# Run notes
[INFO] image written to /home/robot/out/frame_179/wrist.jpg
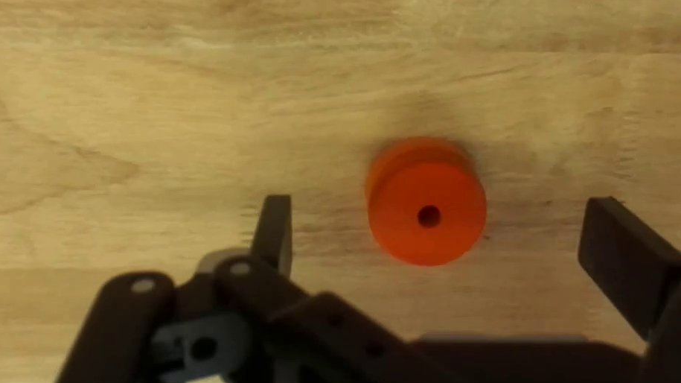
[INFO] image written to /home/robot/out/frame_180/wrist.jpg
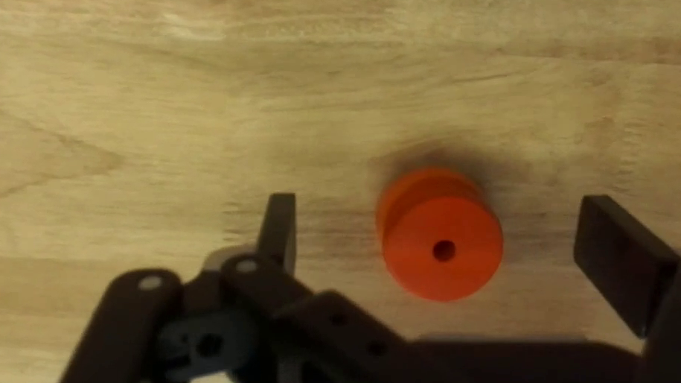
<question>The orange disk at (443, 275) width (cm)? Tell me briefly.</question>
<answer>About 3.5 cm across.</answer>
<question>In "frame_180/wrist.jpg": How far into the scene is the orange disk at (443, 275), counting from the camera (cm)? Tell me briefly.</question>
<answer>The depth is 16.5 cm.</answer>
